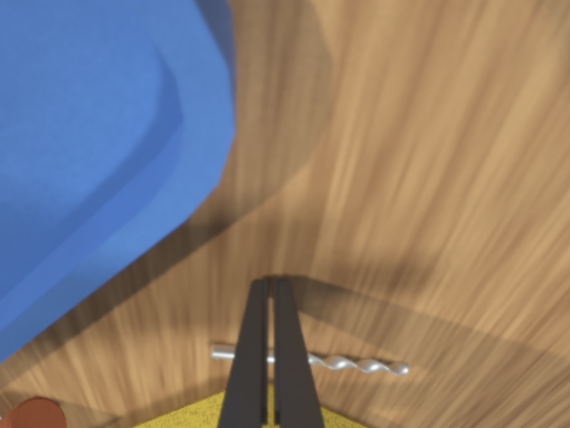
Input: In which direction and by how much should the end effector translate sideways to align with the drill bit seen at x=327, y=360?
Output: That's 1.5 centimetres right.
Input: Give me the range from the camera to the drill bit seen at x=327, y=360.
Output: The depth is 14.0 centimetres.
